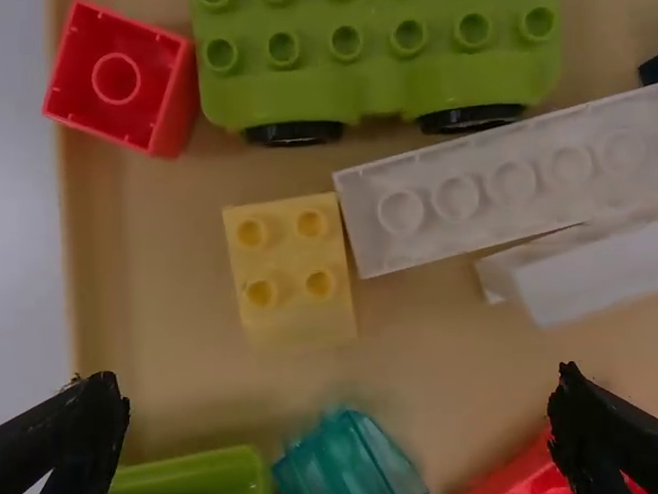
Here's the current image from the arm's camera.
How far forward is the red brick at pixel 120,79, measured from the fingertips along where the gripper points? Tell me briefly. Still 2.4 inches.
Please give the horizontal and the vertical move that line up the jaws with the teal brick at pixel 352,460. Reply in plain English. 0.2 inches right and 2.1 inches down to line up with the teal brick at pixel 352,460.
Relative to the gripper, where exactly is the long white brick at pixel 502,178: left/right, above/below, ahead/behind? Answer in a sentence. Travel 1.9 inches right, 1.3 inches up and 2.0 inches forward.
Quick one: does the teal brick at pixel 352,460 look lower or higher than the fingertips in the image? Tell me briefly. The teal brick at pixel 352,460 is lower in the image.
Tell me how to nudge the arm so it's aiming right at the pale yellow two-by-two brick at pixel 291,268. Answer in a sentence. That's 0.5 inches left and 0.5 inches up.
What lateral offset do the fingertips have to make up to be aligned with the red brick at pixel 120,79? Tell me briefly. From here, 2.4 inches left.
